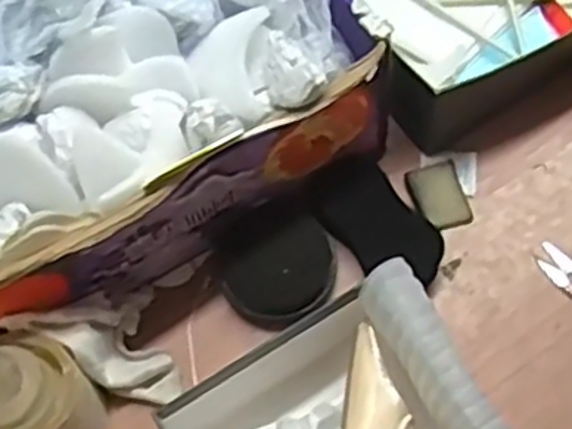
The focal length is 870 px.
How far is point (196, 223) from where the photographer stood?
0.68 metres

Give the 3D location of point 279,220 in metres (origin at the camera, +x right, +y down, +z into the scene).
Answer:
(-0.003, 0.005, 0.719)

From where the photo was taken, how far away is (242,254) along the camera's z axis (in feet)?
2.35

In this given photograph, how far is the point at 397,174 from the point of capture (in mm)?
757

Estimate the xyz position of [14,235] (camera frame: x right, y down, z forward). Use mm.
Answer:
(-178, 15, 606)

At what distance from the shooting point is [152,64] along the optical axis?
655mm

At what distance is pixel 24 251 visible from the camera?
60.2 centimetres

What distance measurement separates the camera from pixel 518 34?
79.6cm

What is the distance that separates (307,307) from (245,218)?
0.290 feet

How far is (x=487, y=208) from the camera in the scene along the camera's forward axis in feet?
2.42

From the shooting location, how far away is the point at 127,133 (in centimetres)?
63.3

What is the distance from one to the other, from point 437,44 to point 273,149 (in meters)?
0.22

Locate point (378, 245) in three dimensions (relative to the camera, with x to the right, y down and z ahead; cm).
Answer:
(7.8, 2.6, 71.7)

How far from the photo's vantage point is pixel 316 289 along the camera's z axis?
71.0 cm
